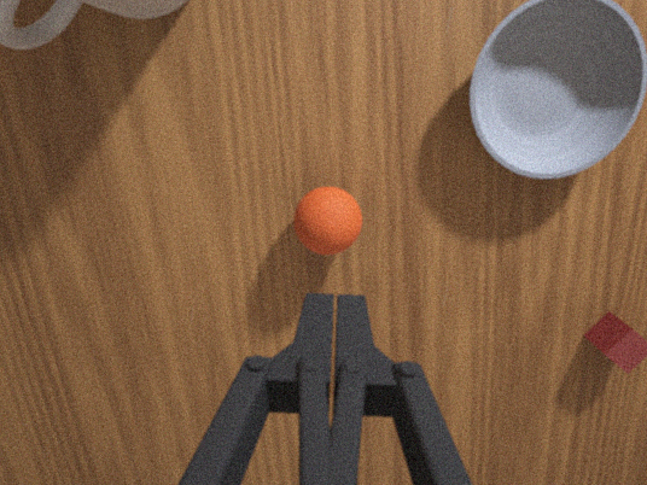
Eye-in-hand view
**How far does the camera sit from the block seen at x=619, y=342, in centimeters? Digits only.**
30

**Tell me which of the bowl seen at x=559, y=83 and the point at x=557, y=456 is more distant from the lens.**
point at x=557, y=456

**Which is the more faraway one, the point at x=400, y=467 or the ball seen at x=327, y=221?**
point at x=400, y=467

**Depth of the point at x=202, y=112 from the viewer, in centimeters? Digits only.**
27

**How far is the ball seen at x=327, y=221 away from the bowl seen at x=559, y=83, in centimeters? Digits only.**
17

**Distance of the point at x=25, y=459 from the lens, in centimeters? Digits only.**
36

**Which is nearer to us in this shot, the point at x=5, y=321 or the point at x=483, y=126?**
point at x=483, y=126

